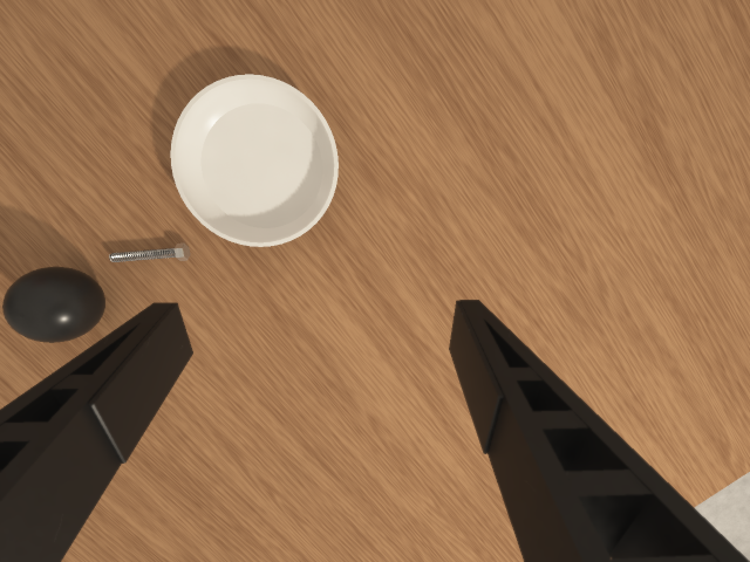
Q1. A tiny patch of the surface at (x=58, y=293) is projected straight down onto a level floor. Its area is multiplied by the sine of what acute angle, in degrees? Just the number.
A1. 41

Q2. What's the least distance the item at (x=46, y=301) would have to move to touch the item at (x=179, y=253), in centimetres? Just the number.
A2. 1.4

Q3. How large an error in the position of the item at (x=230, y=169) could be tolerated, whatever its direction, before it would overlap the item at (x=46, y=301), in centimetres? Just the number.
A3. 7.0

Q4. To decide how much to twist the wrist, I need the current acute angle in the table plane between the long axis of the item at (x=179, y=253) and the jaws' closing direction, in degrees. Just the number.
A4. 4

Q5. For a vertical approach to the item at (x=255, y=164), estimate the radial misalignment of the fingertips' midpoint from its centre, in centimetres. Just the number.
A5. 7.2

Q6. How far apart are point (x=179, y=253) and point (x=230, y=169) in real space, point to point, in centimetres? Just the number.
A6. 5.8

